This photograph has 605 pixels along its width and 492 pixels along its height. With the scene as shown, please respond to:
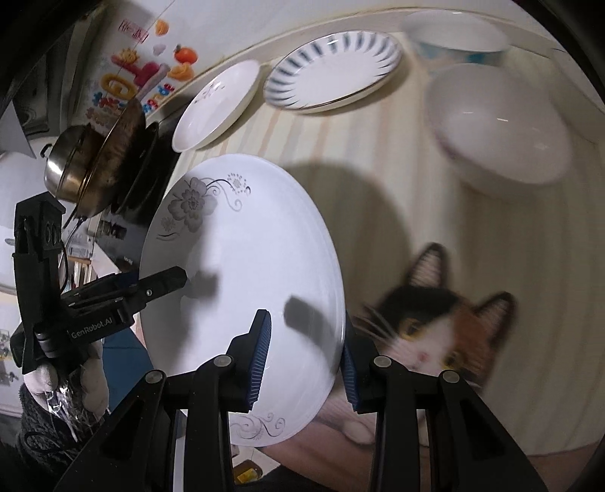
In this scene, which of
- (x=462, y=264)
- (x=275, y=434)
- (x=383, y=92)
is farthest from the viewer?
(x=383, y=92)

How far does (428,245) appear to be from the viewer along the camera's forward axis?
147 mm

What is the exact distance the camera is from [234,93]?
1.062ft

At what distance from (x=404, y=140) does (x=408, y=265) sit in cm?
10.9

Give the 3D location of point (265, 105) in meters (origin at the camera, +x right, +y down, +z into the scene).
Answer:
(-0.051, -0.210, 0.271)

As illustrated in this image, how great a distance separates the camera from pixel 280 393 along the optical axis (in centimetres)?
11.6

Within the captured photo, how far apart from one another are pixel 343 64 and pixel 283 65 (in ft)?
0.268

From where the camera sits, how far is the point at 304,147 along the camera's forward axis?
0.721ft

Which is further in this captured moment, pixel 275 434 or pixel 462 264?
pixel 462 264

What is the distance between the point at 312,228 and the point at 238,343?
0.056 meters

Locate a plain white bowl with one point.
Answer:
[499, 125]

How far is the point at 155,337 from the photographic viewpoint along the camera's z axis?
0.555 ft

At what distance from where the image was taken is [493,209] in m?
0.126

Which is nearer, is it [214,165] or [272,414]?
[272,414]

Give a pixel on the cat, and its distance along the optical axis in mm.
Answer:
(439, 322), 133 mm

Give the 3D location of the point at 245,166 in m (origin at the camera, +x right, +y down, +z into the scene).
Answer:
(-0.033, -0.053, 0.127)

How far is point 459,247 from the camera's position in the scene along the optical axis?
13.6cm

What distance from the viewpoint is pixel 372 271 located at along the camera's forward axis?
0.165 m

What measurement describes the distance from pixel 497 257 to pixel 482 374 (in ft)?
0.268

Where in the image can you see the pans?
(98, 167)
